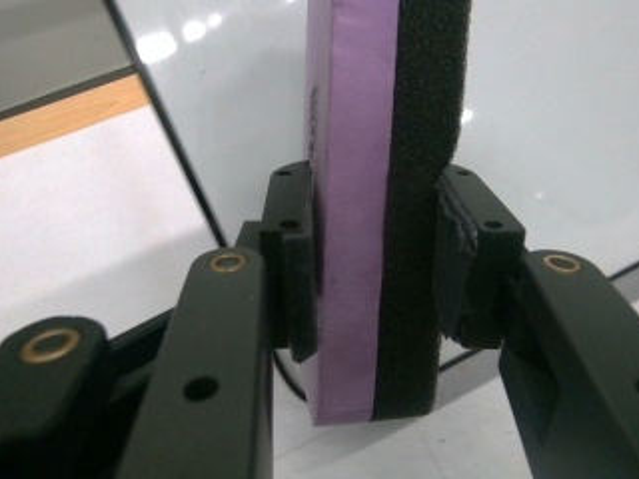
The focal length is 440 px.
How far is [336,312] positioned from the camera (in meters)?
0.10

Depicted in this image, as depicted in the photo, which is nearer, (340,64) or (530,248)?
(340,64)

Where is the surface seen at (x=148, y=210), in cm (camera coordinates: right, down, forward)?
(-11.2, -1.9, 29.1)

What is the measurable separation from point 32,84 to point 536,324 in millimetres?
1774

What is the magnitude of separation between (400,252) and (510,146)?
9.0 cm

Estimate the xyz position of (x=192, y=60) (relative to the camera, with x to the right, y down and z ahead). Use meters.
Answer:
(-0.040, -0.057, 0.139)

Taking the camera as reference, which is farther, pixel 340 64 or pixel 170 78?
pixel 170 78

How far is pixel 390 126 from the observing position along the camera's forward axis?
96 mm

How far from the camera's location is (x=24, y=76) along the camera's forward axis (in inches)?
56.58

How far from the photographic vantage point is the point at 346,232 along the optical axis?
0.328ft

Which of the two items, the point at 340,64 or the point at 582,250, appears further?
the point at 582,250

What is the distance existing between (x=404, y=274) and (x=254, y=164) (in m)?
0.07

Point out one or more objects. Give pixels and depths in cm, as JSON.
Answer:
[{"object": "eraser", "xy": [388, 200], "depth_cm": 9.9}]

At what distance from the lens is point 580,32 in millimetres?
160

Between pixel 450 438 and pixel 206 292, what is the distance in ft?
0.50

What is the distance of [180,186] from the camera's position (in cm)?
30.1

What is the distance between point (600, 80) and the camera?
0.16 meters

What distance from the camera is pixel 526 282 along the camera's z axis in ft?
0.26
